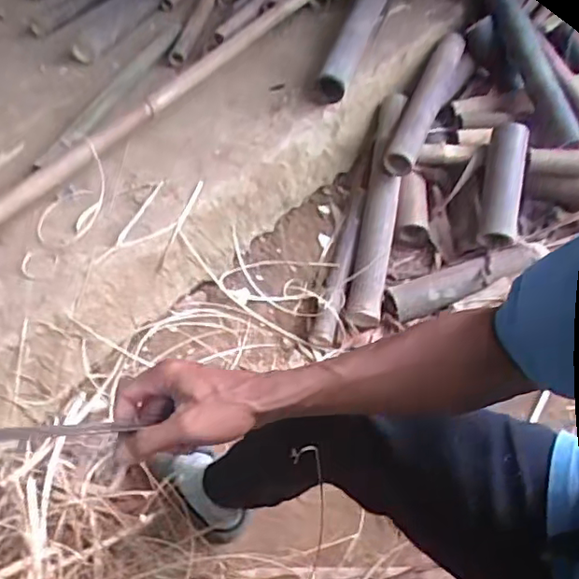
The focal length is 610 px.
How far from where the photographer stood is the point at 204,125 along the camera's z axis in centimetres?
149.4

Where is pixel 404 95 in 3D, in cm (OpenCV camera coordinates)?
(30.0, -50.4, 158.8)

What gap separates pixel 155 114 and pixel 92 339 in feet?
1.749

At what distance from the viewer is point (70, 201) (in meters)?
1.291

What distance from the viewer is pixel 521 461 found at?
1.986ft

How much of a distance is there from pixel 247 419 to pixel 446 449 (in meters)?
0.239

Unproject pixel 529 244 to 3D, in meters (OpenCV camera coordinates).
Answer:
(0.529, -0.100, 1.348)

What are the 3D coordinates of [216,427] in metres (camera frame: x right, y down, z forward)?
(-0.058, 0.109, 0.482)

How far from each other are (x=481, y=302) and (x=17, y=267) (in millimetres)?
955

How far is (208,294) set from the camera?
1.371 metres

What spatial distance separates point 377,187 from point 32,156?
89.5cm

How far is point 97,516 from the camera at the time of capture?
1.040m

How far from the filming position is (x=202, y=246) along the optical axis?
1.329 m

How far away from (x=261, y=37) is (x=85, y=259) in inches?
31.44

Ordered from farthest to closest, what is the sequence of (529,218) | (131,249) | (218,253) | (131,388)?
(529,218) → (218,253) → (131,249) → (131,388)

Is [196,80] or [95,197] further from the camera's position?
[196,80]

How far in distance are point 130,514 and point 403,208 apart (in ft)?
2.843

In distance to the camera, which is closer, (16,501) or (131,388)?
(131,388)

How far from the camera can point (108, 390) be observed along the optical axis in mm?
1185

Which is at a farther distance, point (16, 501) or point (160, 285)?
point (160, 285)

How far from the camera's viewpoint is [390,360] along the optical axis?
516 millimetres

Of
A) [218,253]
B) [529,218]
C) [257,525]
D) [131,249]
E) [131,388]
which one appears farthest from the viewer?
[529,218]

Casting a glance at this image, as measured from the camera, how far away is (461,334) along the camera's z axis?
0.515 m
